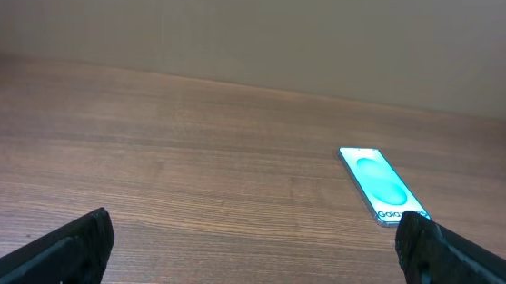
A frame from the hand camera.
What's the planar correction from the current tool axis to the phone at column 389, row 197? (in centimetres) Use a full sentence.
To center the phone at column 389, row 197 on the tool axis, the gripper moves 16.5 centimetres to the right and 17.8 centimetres down.
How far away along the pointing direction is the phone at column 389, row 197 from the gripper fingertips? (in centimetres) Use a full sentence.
Moving straight along its axis, the tool tip reaches the level of the phone at column 389, row 197 after 22.2 centimetres.
